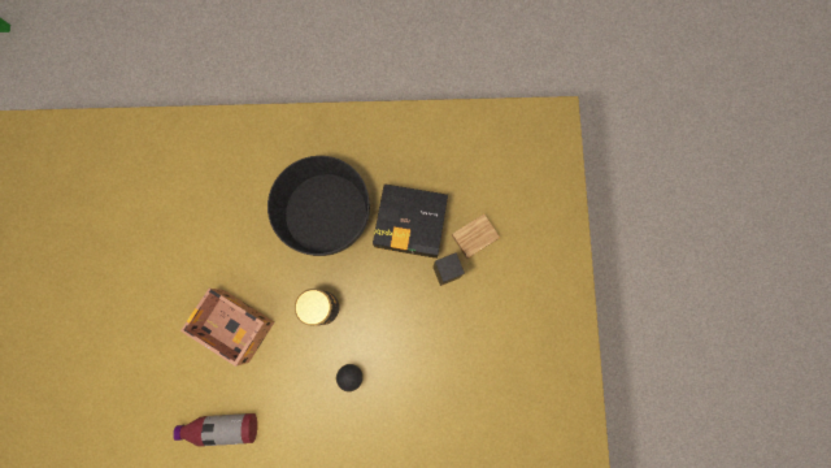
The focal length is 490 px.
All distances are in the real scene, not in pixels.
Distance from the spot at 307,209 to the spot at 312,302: 0.239 m
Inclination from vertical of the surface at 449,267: 90 deg
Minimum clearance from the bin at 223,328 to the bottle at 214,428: 0.101 m
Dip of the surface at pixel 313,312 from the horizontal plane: 0 deg
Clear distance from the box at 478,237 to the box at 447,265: 0.030 m
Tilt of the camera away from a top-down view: 10 deg
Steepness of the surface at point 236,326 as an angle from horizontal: 0 deg
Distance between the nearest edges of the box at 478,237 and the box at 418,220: 0.024 m
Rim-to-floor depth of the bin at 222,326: 0.074 m
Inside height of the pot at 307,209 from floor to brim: 0.088 m
